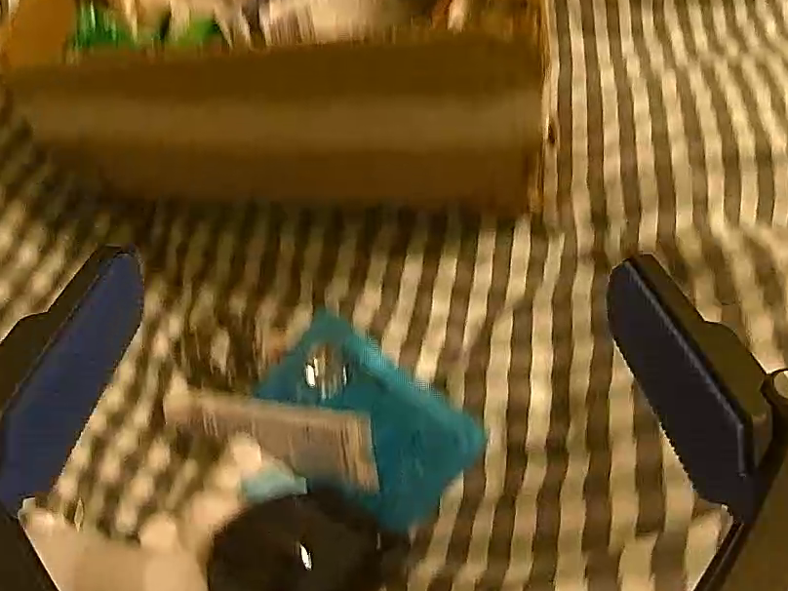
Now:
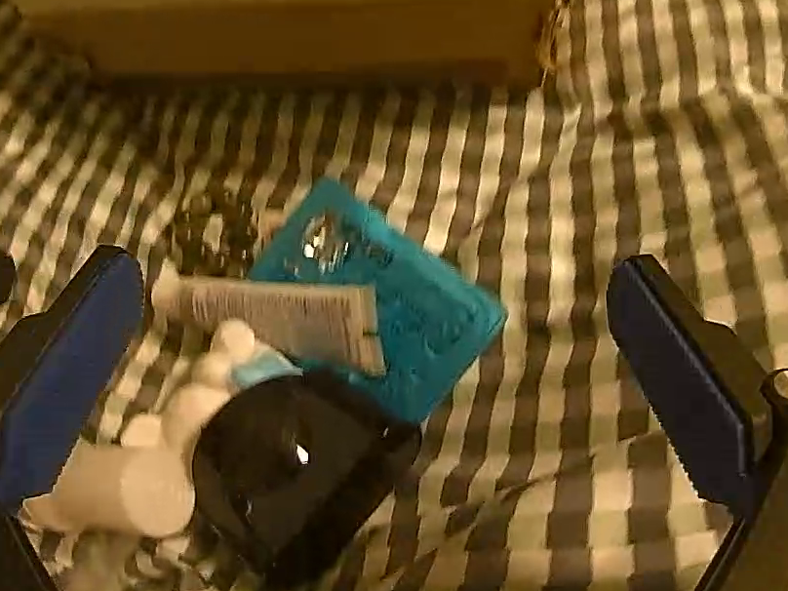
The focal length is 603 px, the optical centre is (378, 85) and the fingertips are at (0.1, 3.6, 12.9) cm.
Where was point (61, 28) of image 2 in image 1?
[74, 149]
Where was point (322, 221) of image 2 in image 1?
[322, 348]
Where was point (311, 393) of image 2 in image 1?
[313, 507]
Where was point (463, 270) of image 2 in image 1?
[451, 396]
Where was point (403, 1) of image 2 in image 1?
[400, 150]
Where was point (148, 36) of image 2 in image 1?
[159, 165]
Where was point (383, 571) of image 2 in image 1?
out of view
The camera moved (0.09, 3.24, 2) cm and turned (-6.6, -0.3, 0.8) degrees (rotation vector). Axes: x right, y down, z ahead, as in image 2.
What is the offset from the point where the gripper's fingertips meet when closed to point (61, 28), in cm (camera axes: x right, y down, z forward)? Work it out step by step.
Match in image 1: (74, 149)
Lens distortion: too large to triangulate
Depth by eye ≈ 28.0 cm
Right of the camera ≈ -16.4 cm
Down from the camera ≈ -3.0 cm
Offset = (right, down, depth) − fingertips = (-16.4, -3.0, 28.0) − (0.1, 3.6, 12.9) = (-16.5, -6.6, 15.1) cm
Would closing now pinch that exact spot? no
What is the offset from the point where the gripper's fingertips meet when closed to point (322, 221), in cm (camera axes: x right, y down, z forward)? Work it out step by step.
Match in image 1: (322, 348)
Lens distortion: too large to triangulate
Depth by eye ≈ 23.5 cm
Right of the camera ≈ -2.3 cm
Down from the camera ≈ 5.4 cm
Offset = (right, down, depth) − fingertips = (-2.3, 5.4, 23.5) − (0.1, 3.6, 12.9) = (-2.4, 1.8, 10.6) cm
Would closing now pinch that exact spot? no
